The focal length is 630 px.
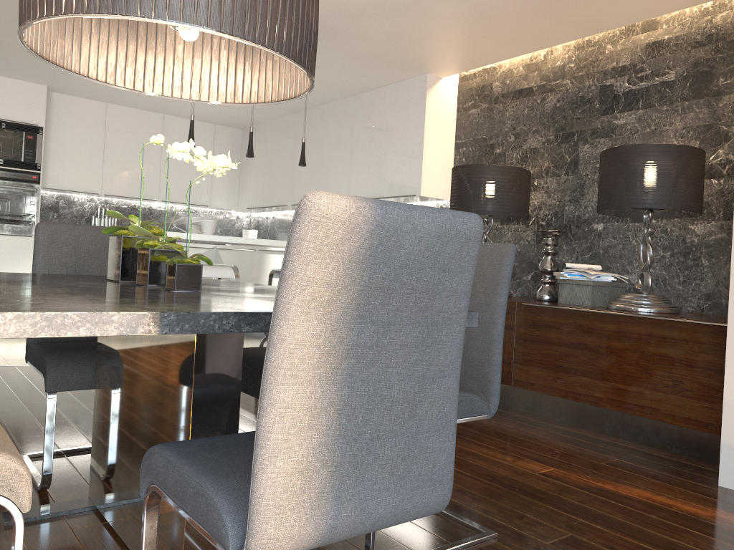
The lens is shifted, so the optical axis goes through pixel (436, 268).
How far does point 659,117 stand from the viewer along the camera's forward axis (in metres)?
4.06

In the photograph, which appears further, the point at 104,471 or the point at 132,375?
the point at 104,471

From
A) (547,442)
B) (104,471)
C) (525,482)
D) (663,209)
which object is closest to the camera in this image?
(104,471)

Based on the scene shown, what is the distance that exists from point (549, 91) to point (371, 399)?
4.15 metres

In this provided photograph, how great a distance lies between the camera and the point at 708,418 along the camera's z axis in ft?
9.93

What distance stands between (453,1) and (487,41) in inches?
26.7

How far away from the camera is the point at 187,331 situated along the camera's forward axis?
3.68 feet

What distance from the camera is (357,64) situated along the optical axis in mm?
5174

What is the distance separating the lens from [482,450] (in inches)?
120

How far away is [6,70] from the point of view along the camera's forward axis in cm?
595

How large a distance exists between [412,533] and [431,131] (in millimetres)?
3864

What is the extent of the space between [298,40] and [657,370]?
7.92ft

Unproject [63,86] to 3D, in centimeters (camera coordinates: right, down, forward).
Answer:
(-379, -186, 641)

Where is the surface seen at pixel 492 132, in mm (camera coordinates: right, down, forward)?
(459, -1118, 5185)

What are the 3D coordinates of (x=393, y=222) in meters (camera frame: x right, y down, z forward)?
(-0.07, -0.07, 0.98)

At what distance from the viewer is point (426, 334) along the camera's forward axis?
1.08 m

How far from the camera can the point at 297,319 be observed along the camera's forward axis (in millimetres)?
921

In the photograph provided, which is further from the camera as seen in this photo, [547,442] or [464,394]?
[547,442]

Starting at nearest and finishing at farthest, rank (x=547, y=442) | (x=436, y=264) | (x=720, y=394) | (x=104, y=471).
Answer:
(x=436, y=264), (x=104, y=471), (x=720, y=394), (x=547, y=442)

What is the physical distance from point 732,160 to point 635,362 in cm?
137

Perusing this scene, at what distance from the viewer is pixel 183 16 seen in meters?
1.52

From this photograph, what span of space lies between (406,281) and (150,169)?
722 centimetres
